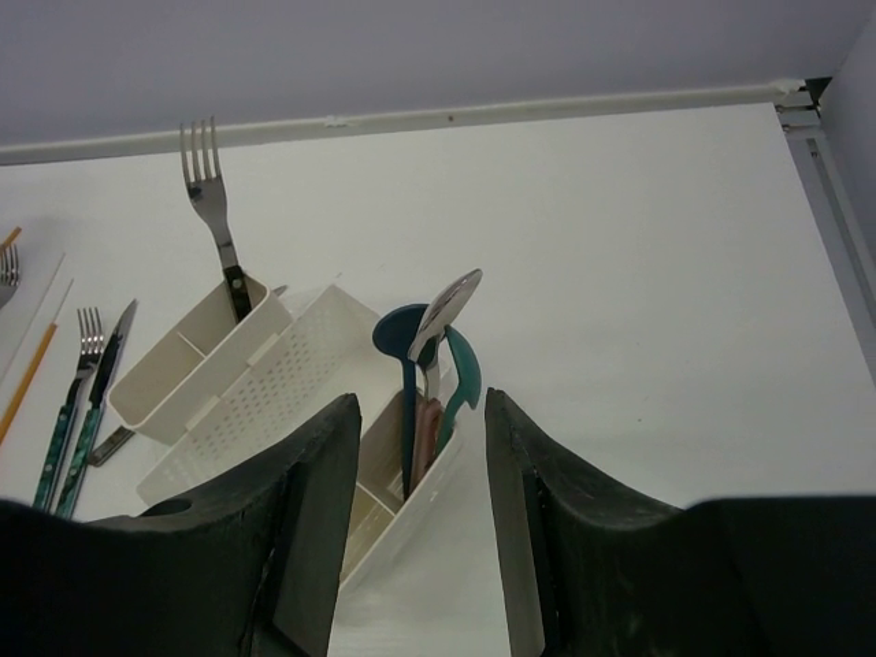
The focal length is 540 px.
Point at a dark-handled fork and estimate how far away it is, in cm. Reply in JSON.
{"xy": [92, 345], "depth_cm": 53.4}
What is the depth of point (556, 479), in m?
0.085
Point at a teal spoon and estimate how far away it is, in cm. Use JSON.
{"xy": [467, 393], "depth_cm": 26.2}
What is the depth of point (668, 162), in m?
0.547
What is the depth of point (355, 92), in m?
0.626
